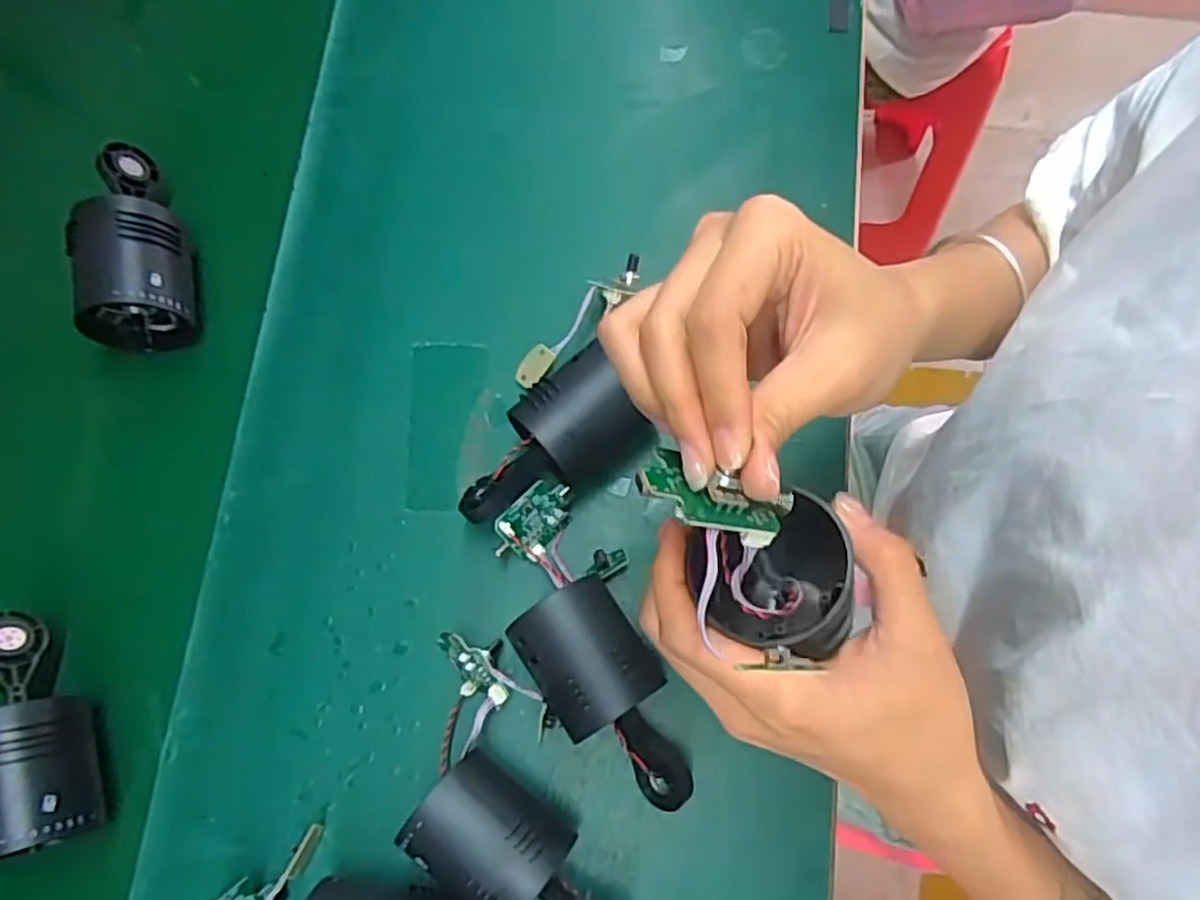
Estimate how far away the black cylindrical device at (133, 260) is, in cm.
40.8
